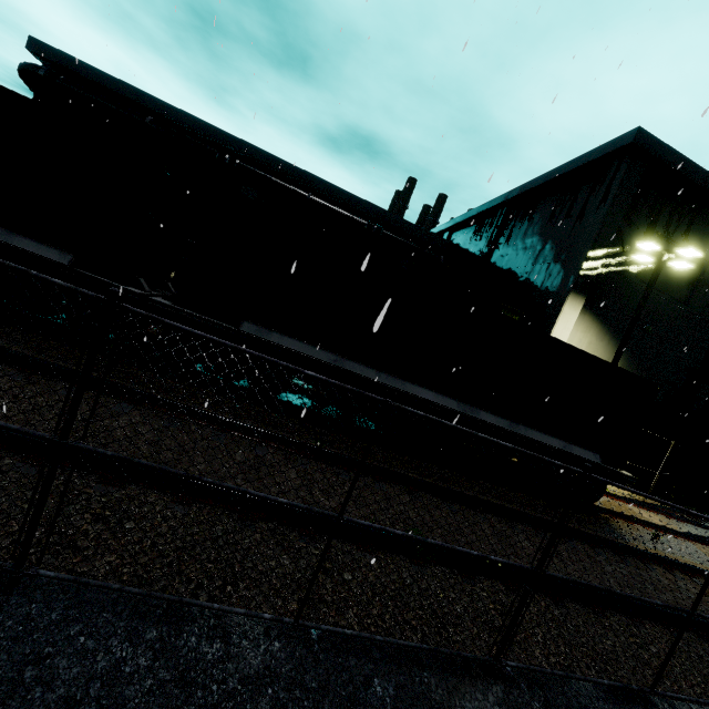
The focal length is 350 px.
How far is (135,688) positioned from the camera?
92.5 inches

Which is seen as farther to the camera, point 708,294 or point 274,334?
point 708,294

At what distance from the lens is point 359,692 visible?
112 inches

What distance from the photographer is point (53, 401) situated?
4801 millimetres

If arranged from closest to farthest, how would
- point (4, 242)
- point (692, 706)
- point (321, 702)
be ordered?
point (321, 702), point (692, 706), point (4, 242)

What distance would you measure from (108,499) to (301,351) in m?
4.76

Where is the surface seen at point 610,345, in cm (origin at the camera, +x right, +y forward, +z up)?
(1354, 1872, 50)

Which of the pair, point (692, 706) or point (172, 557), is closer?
point (172, 557)

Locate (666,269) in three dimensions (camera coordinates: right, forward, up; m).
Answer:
(16.51, 18.77, 4.49)

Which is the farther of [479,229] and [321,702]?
[479,229]

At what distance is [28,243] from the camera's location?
22.1 feet

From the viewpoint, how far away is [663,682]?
13.0 feet

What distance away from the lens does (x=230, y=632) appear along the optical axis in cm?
284

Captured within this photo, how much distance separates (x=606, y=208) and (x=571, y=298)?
452cm

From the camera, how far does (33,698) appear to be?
214 centimetres

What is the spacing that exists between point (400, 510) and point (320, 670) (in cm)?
301

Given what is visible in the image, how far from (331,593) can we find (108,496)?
239cm

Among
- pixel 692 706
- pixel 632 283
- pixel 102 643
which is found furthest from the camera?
pixel 632 283

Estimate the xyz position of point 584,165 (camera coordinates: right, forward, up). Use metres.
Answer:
(12.26, 18.91, 10.07)

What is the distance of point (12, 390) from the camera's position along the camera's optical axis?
15.3 ft

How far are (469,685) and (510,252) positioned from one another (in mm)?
25715

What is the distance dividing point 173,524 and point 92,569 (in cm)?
74

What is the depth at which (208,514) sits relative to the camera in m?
3.79
